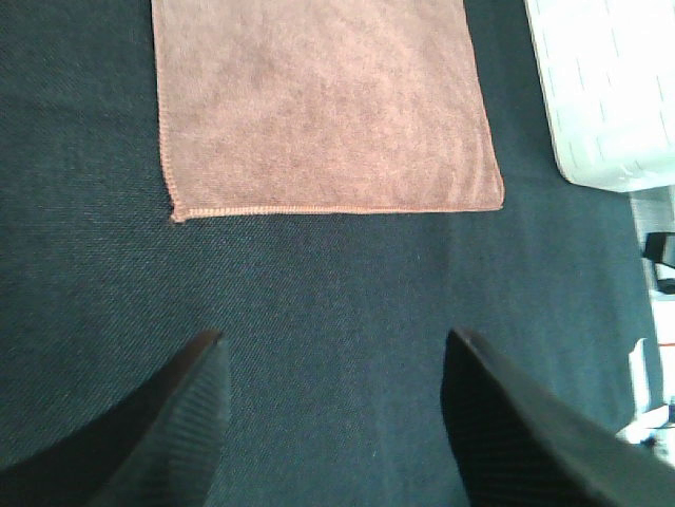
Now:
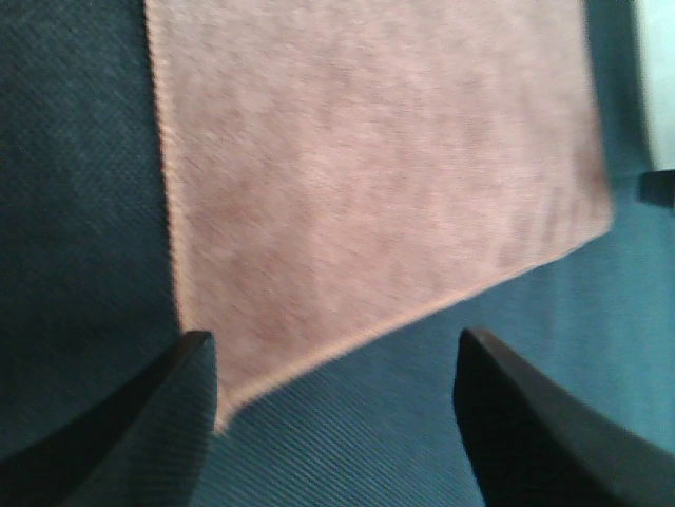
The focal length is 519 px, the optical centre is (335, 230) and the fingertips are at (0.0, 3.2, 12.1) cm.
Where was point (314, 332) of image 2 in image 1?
[244, 194]
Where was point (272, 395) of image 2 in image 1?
[215, 220]
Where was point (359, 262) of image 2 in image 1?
[276, 166]
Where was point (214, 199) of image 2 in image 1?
[184, 108]
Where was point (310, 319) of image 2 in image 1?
[241, 187]
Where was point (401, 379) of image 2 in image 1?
[305, 247]
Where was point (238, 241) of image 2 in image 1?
[197, 133]
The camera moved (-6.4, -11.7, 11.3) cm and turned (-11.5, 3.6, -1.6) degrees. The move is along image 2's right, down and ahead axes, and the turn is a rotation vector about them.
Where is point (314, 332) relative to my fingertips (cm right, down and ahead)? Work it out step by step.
Same point in image 1: (244, 194)
Lens distortion: small
Without the rotation = (244, 194) rotated by (11.5, -3.6, 1.6) degrees = (209, 82)
Disparity in y = 82 - 332 = -250 px
Pixels from centre = 82 - 230 = -148 px
Depth = (focal length * move down - pixels from centre * move ahead) / disparity = (519 * (-11.7) - (-148) * 11.3) / (-250) = (-6072.3 - (-1672.4)) / (-250) = -4399.9 / (-250) = 17.6 cm
Right of the camera = (x - centre x) * depth / focal length = (314 - 335) * 17.6 / 519 = -0.7 cm
Down from the camera = (y - centre y) * depth / focal length = (332 - 230) * 17.6 / 519 = 3.5 cm
Offset = (right, down, depth) - fingertips = (-0.7, 3.5, 17.6) - (0.0, 3.2, 12.1) = (-0.7, 0.3, 5.5) cm
Between the fingers? no
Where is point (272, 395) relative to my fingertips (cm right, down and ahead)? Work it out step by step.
Same point in image 1: (215, 220)
Lens distortion: small
Without the rotation = (215, 220) rotated by (11.5, -3.6, 1.6) degrees = (178, 109)
Disparity in y = 109 - 395 = -286 px
Pixels from centre = 109 - 230 = -121 px
Depth = (focal length * move down - pixels from centre * move ahead) / disparity = (519 * (-11.7) - (-121) * 11.3) / (-286) = (-6072.3 - (-1367.3)) / (-286) = -4705 / (-286) = 16.5 cm
Right of the camera = (x - centre x) * depth / focal length = (272 - 335) * 16.5 / 519 = -2.0 cm
Down from the camera = (y - centre y) * depth / focal length = (395 - 230) * 16.5 / 519 = 5.2 cm
Offset = (right, down, depth) - fingertips = (-2.0, 5.2, 16.5) - (0.0, 3.2, 12.1) = (-2.0, 2.0, 4.4) cm
Between the fingers? no
